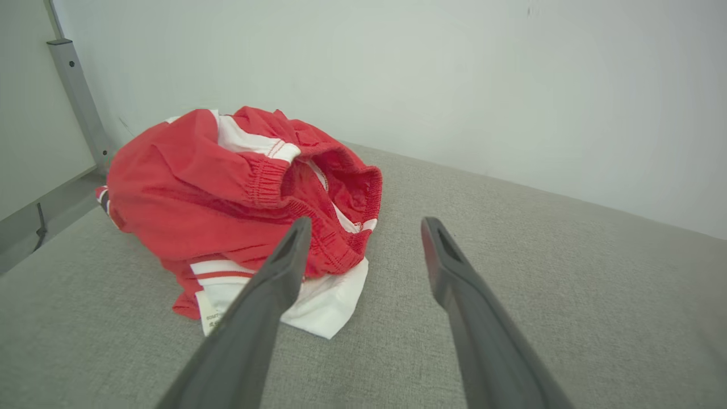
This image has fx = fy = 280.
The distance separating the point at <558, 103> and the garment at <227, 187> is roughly 605 millimeters.
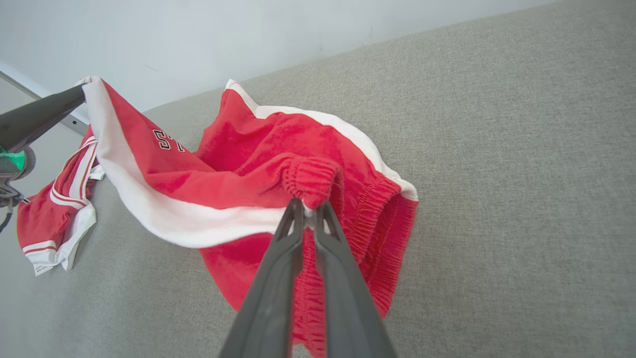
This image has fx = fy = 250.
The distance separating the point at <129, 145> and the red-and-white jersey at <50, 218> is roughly 331 millimeters.
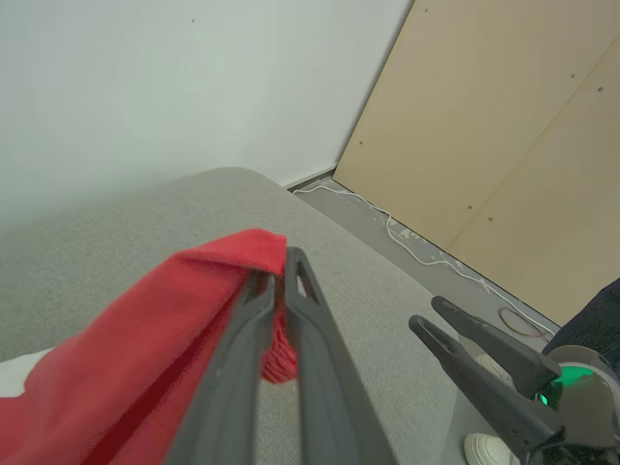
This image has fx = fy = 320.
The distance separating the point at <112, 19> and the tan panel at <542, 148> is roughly 1178 millimeters.
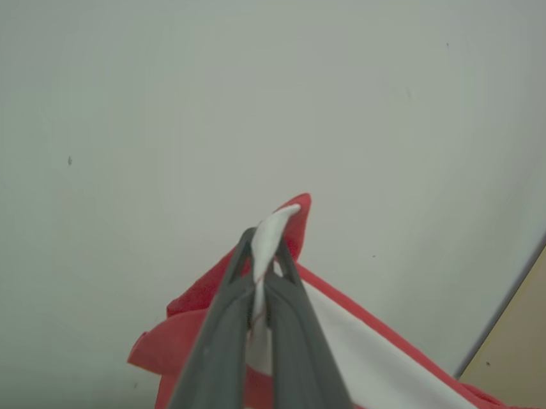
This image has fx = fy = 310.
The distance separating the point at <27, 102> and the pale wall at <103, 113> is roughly 66 millimeters.
